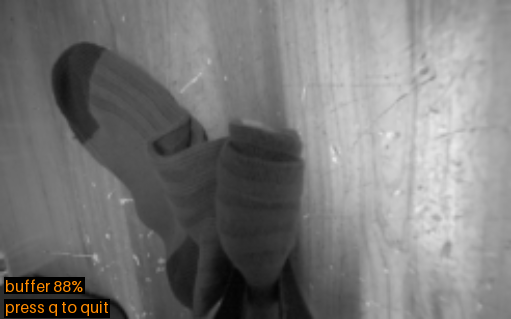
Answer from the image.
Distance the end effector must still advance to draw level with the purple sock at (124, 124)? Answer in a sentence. In the pointing direction, the distance still to close between the jaws and the purple sock at (124, 124) is 55 mm.
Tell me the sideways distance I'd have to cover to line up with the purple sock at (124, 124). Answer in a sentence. Lining my fingers up with the purple sock at (124, 124) takes a sideways move of 89 mm left.
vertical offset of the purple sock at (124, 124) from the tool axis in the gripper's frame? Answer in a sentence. In the gripper frame, the vertical correction needed to align with the purple sock at (124, 124) is 50 mm up.
